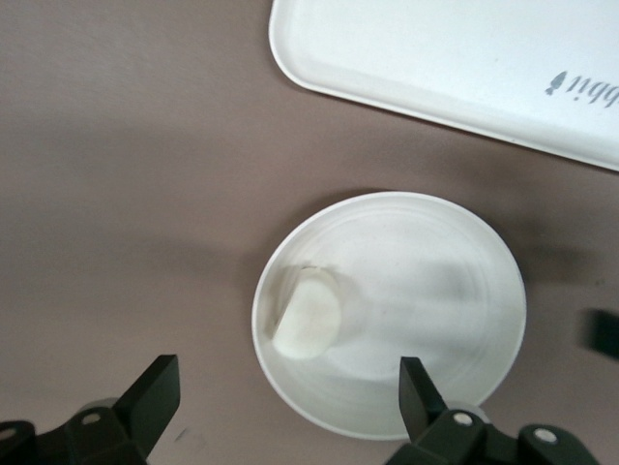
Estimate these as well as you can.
Question: To aim the TCP right at the plate at (428, 278), is that up or down in the image? Return JSON.
Answer: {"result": "up"}

Question: How far must the end effector move forward until its tips are level with the plate at (428, 278)? In mm, please. A rough figure will do. Return JSON.
Answer: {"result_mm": 117}

Question: Could you tell me how far to the left or right the plate at (428, 278) is from the fingers? In mm, please. A rough figure will do. Return JSON. Count right as positive.
Answer: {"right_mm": 97}

